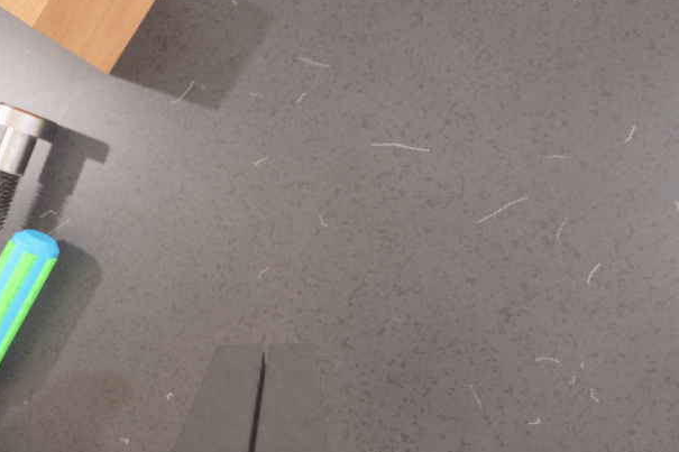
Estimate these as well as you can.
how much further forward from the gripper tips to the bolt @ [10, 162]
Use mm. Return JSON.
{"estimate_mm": 113}
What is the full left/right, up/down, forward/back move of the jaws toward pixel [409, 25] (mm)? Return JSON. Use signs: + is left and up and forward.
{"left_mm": -44, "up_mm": 61, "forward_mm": 118}
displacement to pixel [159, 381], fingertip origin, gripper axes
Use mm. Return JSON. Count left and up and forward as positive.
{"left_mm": 49, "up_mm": -64, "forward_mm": 75}
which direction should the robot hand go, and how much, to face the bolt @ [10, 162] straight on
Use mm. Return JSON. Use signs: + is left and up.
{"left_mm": 109, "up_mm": 11}
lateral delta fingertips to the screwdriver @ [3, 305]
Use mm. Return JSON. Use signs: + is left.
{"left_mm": 107}
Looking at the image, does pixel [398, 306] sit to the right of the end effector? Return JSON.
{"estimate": true}
